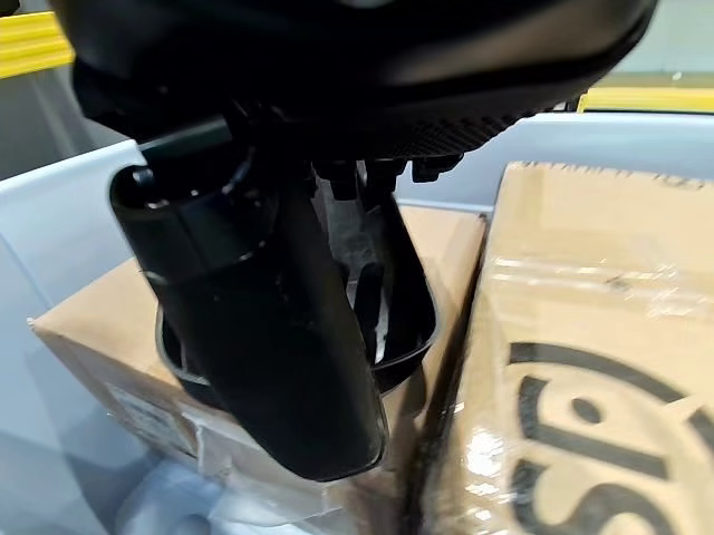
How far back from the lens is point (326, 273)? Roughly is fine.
Relative to the camera, point (326, 273) sits at a depth of 3 inches.
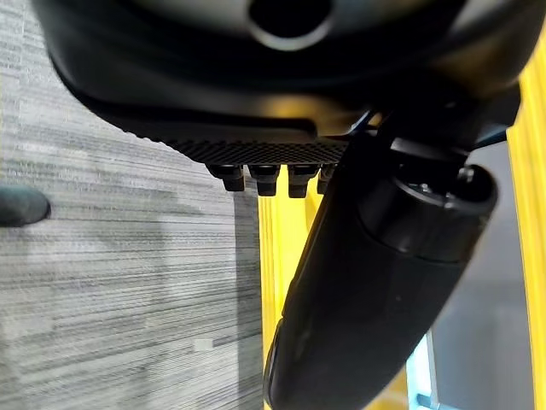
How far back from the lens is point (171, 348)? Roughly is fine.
Relative to the camera, point (171, 348) sits at a depth of 21 inches.
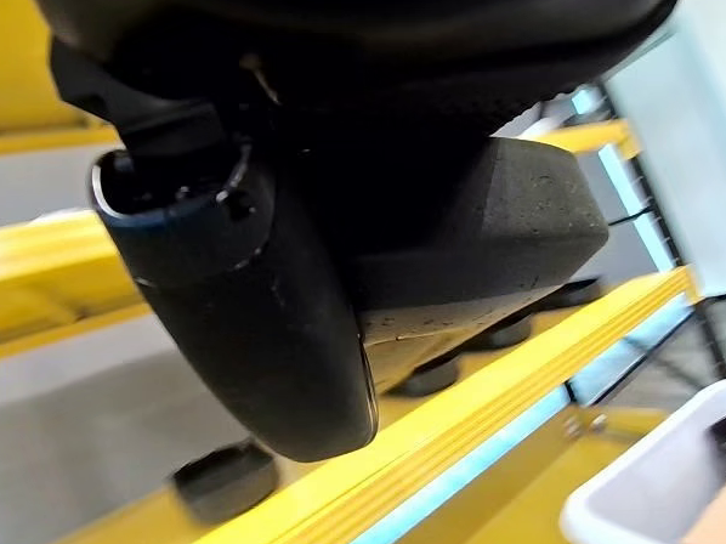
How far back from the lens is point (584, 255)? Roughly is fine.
Relative to the camera, point (584, 255) sits at a depth of 3 inches.
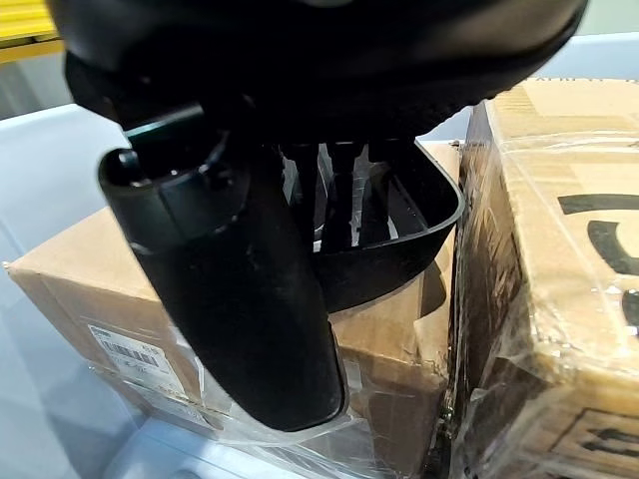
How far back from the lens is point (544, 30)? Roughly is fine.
Relative to the camera, point (544, 30) sits at a depth of 2 inches.
